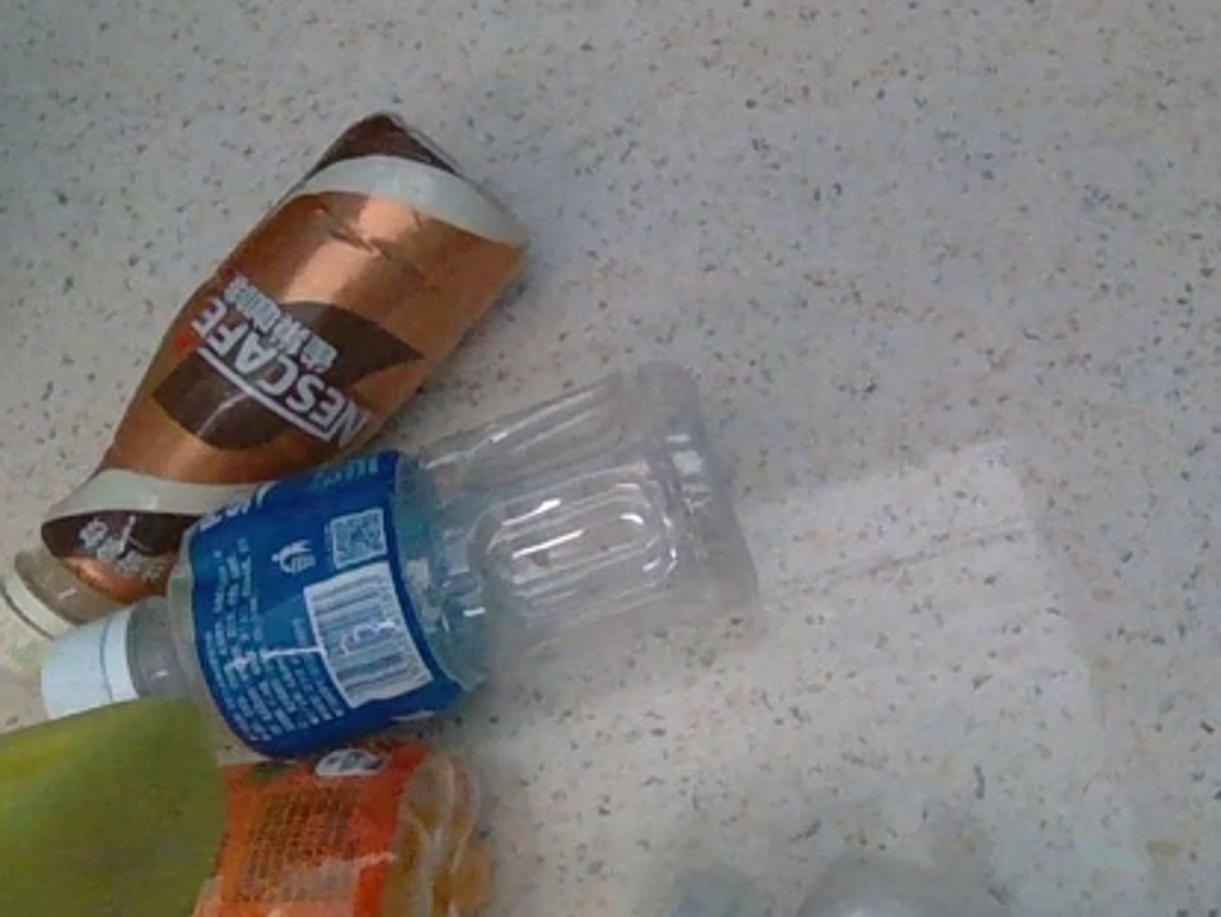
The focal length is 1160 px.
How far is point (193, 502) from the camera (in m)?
0.281
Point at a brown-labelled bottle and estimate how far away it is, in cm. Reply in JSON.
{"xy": [290, 346], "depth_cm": 27.8}
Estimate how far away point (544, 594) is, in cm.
24.9
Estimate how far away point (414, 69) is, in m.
0.377
